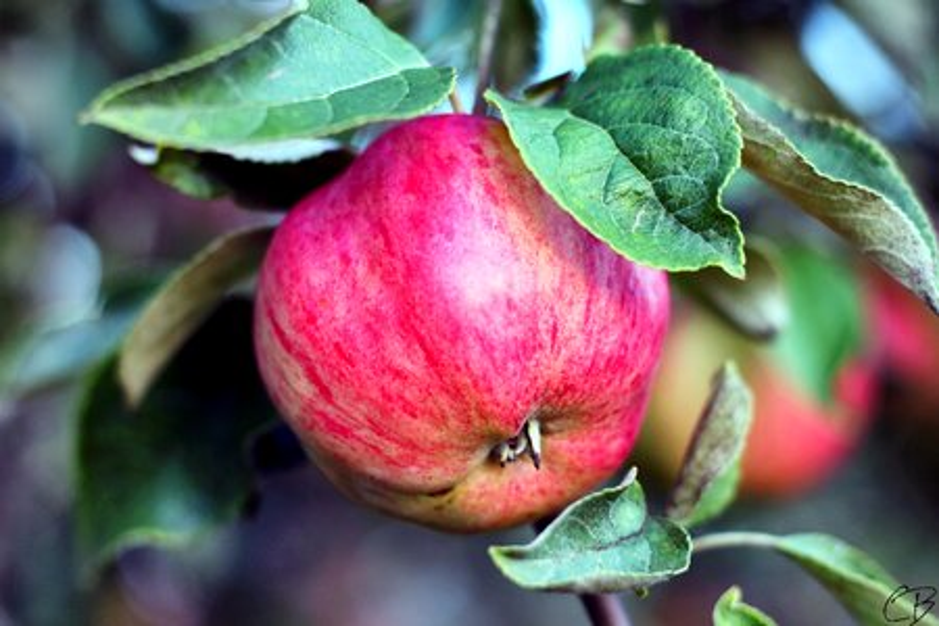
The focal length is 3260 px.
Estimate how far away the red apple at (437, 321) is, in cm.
53.7
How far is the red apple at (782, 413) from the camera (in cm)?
86.0
